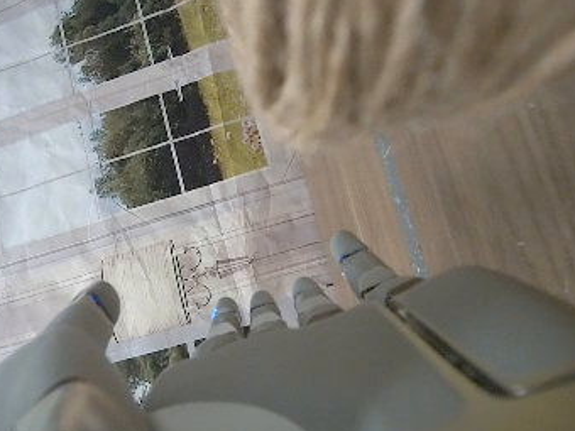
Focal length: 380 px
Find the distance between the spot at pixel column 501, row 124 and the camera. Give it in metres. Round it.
0.18 metres
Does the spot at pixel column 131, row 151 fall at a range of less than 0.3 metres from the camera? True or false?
False
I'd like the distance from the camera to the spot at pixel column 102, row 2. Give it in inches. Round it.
22 inches
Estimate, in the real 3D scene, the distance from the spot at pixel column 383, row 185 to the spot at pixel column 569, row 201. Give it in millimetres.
150 millimetres
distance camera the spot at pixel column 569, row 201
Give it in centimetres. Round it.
16 centimetres
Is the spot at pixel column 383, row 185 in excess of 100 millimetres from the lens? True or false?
True
